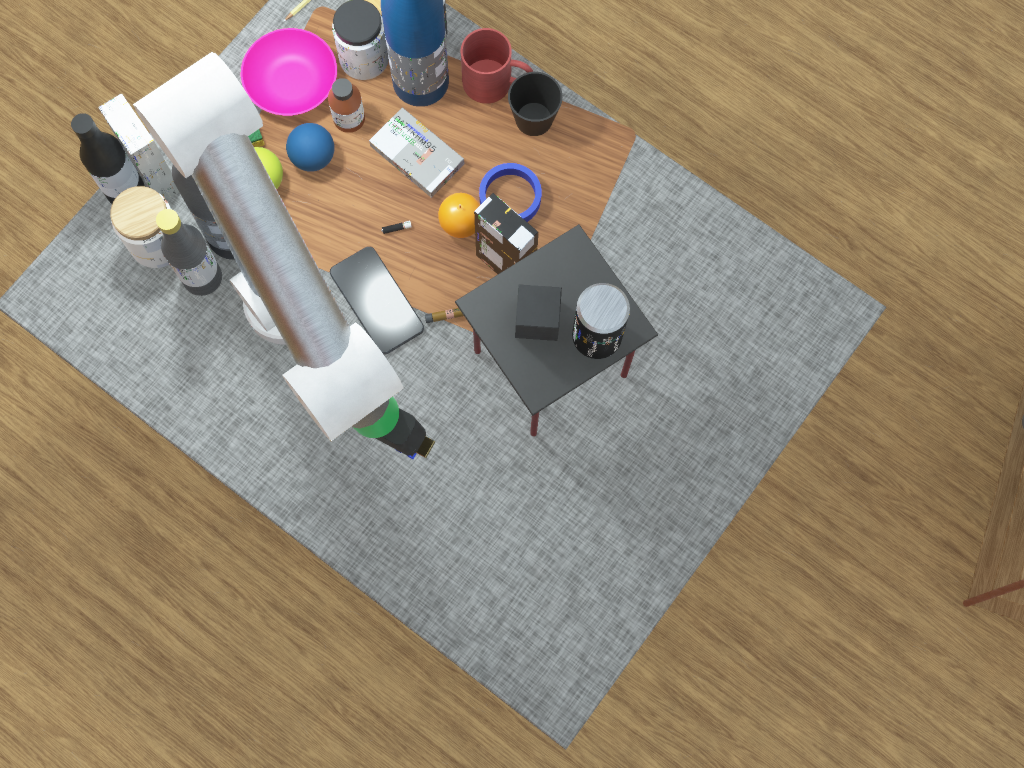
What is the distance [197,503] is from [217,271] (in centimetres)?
71.0

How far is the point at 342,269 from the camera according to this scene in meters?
2.119

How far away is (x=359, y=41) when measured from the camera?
2.094 meters

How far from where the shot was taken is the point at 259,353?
6.867 feet

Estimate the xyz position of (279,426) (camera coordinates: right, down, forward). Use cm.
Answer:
(-33.8, 6.2, 206.5)

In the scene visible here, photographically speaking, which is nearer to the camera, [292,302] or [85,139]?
[292,302]

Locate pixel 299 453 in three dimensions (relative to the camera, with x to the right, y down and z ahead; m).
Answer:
(-0.308, 0.101, 2.054)

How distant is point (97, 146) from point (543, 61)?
1175 millimetres

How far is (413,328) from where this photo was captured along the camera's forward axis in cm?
209.5

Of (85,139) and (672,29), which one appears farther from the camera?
(672,29)

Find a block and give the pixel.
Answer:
(538,312)

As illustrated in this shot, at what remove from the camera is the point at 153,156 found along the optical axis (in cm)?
202.1

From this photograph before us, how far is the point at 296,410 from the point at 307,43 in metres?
0.581

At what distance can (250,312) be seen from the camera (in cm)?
207.3

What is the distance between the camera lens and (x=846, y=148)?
286.1cm

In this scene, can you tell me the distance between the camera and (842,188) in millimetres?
2838

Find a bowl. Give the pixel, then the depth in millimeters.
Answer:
[288, 71], 2207 millimeters

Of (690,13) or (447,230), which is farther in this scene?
(690,13)

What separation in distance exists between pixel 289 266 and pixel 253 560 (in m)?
1.260
